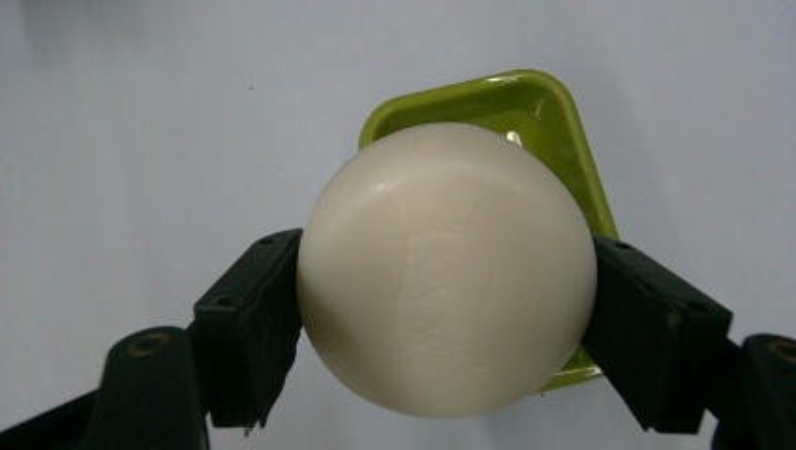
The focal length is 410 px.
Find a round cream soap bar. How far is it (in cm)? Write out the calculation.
Pixel: (445, 280)
Endpoints: (299, 270), (596, 270)
Span in the image = 596 − 299 = 297 px
Real span ≈ 5.9 cm
Distance = focal length × real span ÷ span in the image = 410 × 5.9 ÷ 297 = 8.1 cm
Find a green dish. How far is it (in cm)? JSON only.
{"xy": [519, 102], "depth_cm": 18.3}
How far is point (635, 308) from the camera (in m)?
0.074
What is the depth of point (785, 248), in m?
0.190
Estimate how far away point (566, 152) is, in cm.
17.3
